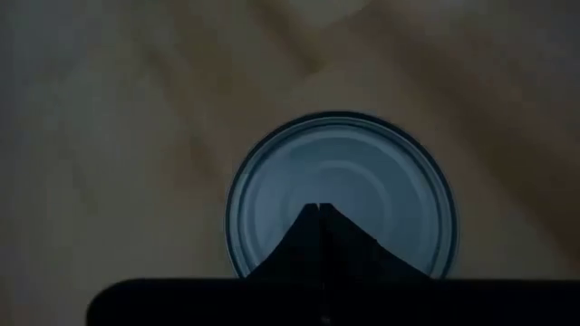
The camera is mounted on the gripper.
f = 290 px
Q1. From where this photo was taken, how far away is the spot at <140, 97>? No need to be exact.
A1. 17 centimetres

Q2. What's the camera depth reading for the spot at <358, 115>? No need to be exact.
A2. 15 centimetres

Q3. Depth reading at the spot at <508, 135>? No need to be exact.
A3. 14 centimetres

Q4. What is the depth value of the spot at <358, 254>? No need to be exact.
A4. 7 centimetres

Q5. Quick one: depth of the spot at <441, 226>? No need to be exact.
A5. 13 centimetres

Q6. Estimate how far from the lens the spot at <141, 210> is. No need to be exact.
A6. 15 centimetres

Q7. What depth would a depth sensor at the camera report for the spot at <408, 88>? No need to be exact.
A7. 15 centimetres

